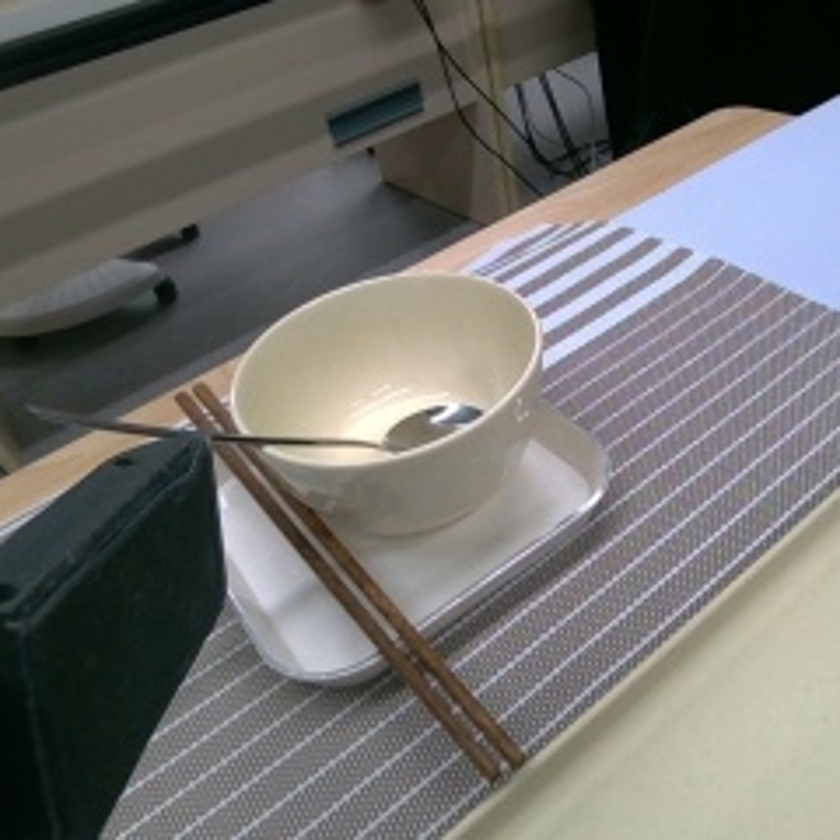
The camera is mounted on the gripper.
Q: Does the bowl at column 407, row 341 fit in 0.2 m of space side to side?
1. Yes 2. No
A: 1.
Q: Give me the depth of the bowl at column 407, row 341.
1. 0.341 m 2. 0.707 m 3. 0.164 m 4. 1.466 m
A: 1.
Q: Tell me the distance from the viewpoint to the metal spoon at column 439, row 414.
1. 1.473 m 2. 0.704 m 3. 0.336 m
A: 3.
